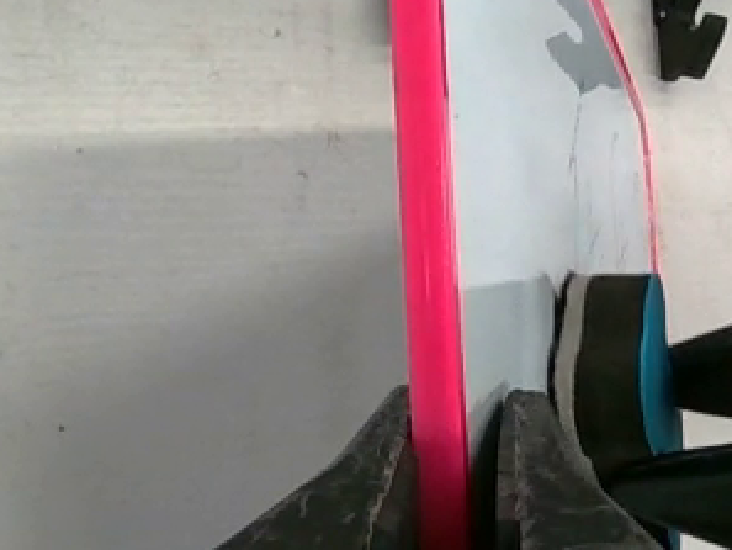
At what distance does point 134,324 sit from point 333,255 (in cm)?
7.9

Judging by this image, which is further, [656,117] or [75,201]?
[656,117]

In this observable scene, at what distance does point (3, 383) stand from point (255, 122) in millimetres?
128

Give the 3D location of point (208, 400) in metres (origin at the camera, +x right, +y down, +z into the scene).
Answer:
(-0.055, 0.045, 0.357)

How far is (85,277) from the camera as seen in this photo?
0.345 m

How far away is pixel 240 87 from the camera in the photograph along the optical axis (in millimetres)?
375

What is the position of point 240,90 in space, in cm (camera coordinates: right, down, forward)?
(-4.6, -6.9, 37.5)

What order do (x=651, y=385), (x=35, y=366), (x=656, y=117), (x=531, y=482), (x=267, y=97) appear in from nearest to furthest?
(x=531, y=482), (x=651, y=385), (x=35, y=366), (x=267, y=97), (x=656, y=117)

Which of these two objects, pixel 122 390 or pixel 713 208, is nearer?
pixel 122 390

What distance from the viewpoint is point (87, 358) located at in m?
0.342

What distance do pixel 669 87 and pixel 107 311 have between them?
0.286 m

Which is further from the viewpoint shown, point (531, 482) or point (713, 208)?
point (713, 208)

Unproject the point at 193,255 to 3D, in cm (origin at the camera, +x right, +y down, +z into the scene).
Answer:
(-6.1, -0.7, 36.1)

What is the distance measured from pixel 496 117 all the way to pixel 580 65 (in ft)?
0.296

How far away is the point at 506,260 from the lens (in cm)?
15.5

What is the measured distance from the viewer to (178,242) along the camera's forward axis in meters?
0.359

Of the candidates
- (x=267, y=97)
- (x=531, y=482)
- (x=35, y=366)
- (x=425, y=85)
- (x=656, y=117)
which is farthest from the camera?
(x=656, y=117)

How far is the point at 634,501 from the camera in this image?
7.44 inches

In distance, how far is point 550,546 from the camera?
8.3 cm

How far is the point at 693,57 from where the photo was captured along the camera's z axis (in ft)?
1.480

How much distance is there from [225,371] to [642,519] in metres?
0.198

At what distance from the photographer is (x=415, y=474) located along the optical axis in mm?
109

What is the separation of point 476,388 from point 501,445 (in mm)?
13
